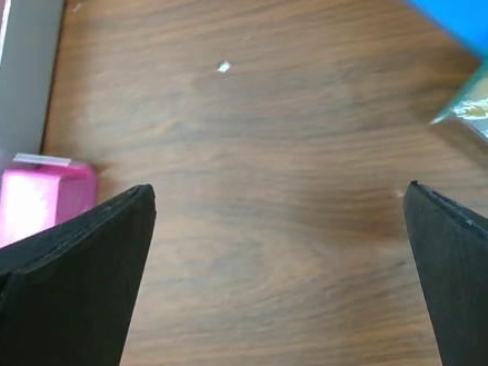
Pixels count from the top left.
[INFO] the pink carton located at [47, 191] L-R distance from jaws: left: 127 mm
[INFO] forward gap from fingertips along the gripper's pointing direction to the pink carton located at [47, 191]: 48 mm
